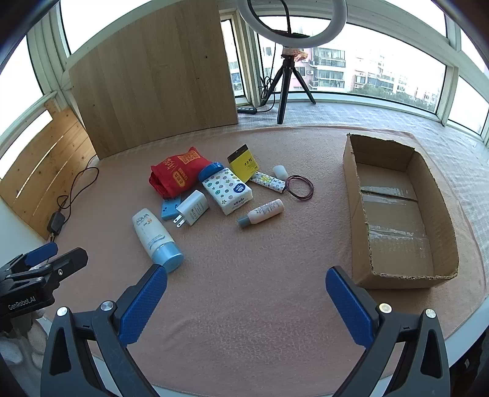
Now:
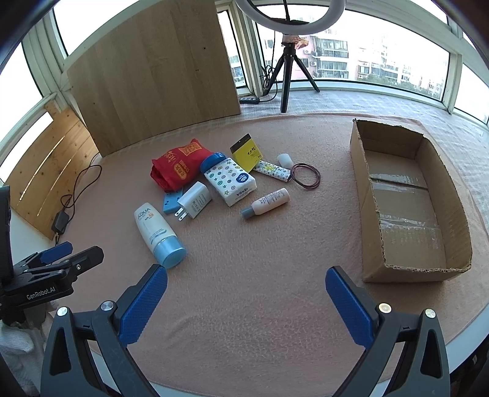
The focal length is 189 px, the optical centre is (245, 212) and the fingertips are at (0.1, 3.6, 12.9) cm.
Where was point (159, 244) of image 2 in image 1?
[158, 250]
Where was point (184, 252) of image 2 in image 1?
[182, 257]
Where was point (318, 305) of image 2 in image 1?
[310, 309]
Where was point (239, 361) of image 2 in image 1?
[235, 362]
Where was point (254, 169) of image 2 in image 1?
[251, 179]
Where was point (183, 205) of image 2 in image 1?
[182, 212]
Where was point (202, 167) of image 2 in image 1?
[201, 176]
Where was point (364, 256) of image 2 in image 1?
[353, 264]
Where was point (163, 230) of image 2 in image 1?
[162, 236]
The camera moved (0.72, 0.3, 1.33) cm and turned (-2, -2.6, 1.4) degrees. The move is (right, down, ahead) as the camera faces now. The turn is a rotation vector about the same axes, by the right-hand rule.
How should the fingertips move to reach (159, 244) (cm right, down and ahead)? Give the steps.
Same point in image 1: (158, 250)
Lens distortion: too large to triangulate
Depth ≈ 24.1 cm
Right of the camera ≈ -11.9 cm
Down from the camera ≈ 4.6 cm
Offset = (right, down, depth) − fingertips = (-11.9, 4.6, 24.1) − (0.1, 3.6, 12.9) = (-12.0, 1.0, 11.2) cm
Between the fingers? no
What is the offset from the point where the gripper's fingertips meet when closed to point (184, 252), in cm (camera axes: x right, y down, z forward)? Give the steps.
Same point in image 1: (182, 257)
Lens distortion: small
Without the rotation = (182, 257) rotated by (2, 2.6, -1.4) degrees = (193, 251)
Parallax in x = 193 − 184 = 9 px, too small to triangulate
Depth ≈ 24.8 cm
Right of the camera ≈ -8.5 cm
Down from the camera ≈ 5.5 cm
Offset = (right, down, depth) − fingertips = (-8.5, 5.5, 24.8) − (0.1, 3.6, 12.9) = (-8.6, 1.9, 11.9) cm
Between the fingers? no
